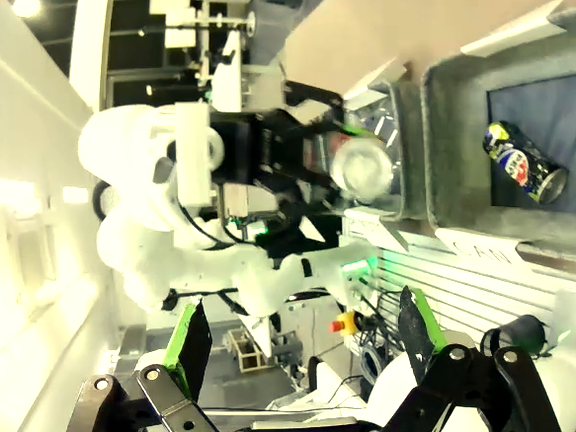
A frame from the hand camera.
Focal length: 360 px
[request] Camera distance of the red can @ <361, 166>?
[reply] 0.283 m.
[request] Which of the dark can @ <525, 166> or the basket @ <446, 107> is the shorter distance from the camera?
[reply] The dark can.
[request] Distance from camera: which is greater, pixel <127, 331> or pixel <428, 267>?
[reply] Pixel <127, 331>.
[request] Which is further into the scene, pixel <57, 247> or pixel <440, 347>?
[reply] Pixel <57, 247>.
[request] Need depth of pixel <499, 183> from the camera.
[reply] 0.426 m.
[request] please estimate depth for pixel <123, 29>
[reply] 5.364 m.
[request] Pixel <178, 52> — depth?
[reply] 5.695 m.
